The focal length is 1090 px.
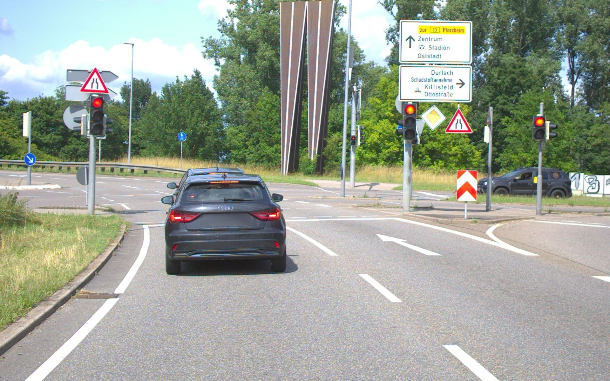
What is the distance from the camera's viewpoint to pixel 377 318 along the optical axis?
1103cm

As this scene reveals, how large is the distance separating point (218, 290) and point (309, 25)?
61848 millimetres

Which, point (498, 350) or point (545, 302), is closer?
point (498, 350)

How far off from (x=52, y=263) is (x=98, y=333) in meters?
5.04

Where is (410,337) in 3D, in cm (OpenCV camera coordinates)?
(97, 135, 980)

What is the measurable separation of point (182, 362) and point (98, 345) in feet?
4.13

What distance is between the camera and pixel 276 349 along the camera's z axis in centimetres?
915

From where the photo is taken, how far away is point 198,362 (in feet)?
28.0

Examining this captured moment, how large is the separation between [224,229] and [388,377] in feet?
23.5

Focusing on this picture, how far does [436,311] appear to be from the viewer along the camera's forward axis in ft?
38.1

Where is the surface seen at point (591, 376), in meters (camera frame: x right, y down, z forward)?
(2.19, 1.43, 8.27)

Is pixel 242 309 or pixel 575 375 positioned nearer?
pixel 575 375

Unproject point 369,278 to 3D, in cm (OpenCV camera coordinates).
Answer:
(90, 124, 1477)

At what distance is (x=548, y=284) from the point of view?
14199 millimetres

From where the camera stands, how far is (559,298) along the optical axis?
12.9 meters

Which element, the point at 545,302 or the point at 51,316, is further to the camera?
the point at 545,302

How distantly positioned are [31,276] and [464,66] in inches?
877

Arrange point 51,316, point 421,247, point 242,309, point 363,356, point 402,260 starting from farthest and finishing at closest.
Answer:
point 421,247
point 402,260
point 242,309
point 51,316
point 363,356

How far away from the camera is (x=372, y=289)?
1348cm

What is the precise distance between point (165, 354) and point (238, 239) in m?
5.93

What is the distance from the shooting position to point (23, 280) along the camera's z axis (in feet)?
42.2

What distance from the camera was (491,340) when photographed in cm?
970

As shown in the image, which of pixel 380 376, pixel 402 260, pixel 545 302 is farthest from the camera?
pixel 402 260
